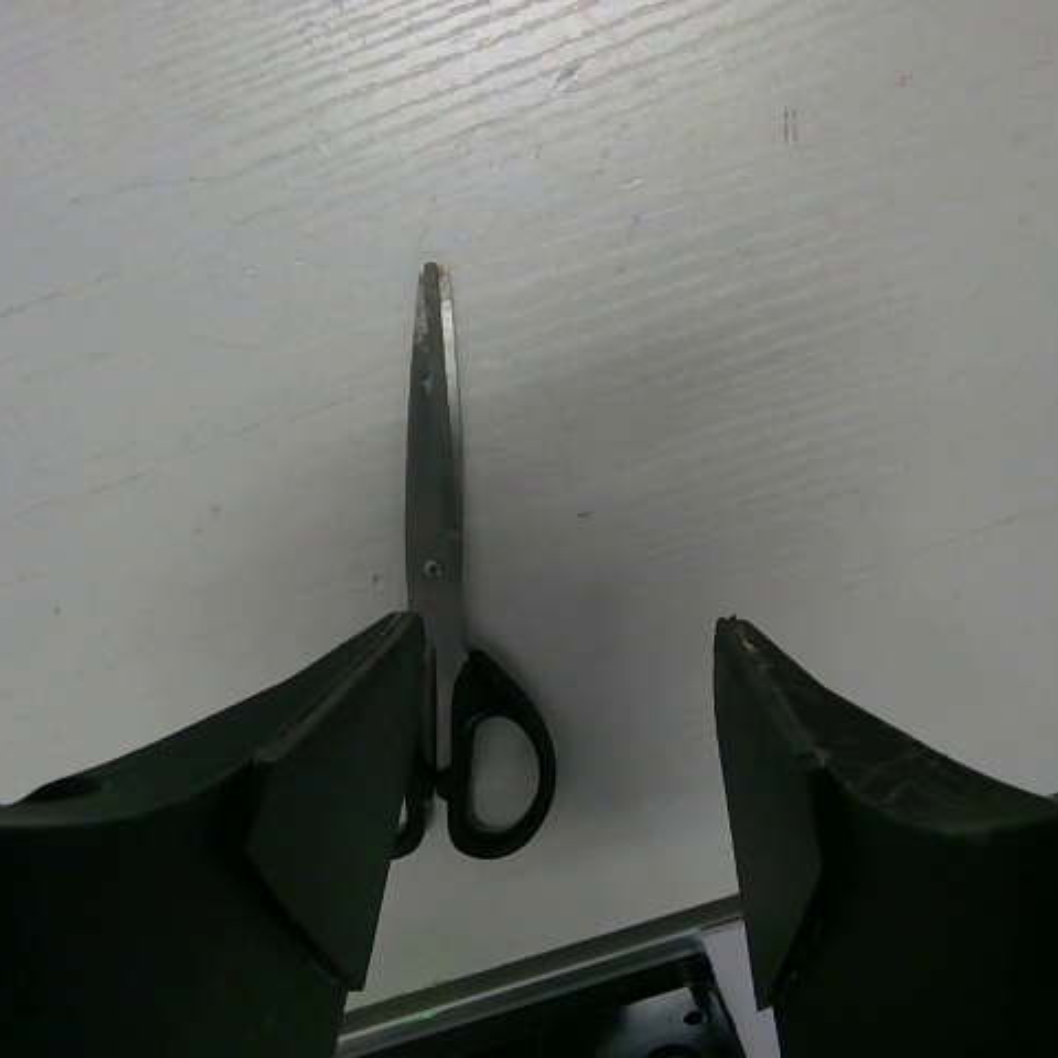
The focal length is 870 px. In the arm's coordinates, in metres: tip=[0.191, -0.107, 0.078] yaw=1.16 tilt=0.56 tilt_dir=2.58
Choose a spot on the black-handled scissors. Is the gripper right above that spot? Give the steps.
Black-handled scissors: pixel (439, 508)
Going straight down, the gripper lands at: (550, 513)
Offset right in the picture ≈ -0.027 m
Offset up in the picture ≈ 0.002 m
Picture right, in the arm's axes = (cos(yaw), sin(yaw)) = (cos(1.16), sin(1.16)) = (0.399, 0.917)
Picture up, in the arm's axes = (-sin(yaw), cos(yaw)) = (-0.917, 0.399)
Move = offset right × picture right + offset up × picture up = -0.027 × (0.399, 0.917) + 0.002 × (-0.917, 0.399) = (-0.013, -0.024) m
Target = tip + move = (0.191, -0.107) + (-0.013, -0.024) = (0.178, -0.131) m
Distance to move = √((-0.013)² + (-0.024)²) = 0.027 m
Lined up (within 0.02 m)? 0.027 ≥ 0.02, so no
